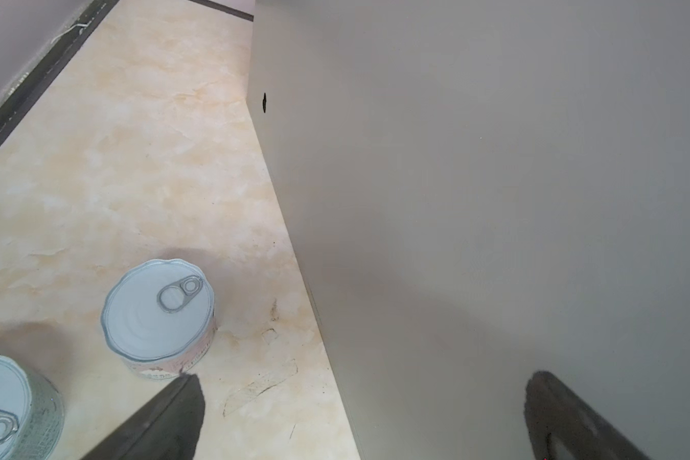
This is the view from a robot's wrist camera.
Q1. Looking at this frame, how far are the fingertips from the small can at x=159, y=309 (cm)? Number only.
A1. 22.2

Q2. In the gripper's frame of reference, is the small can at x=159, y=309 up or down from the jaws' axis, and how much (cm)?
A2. 9.5 down

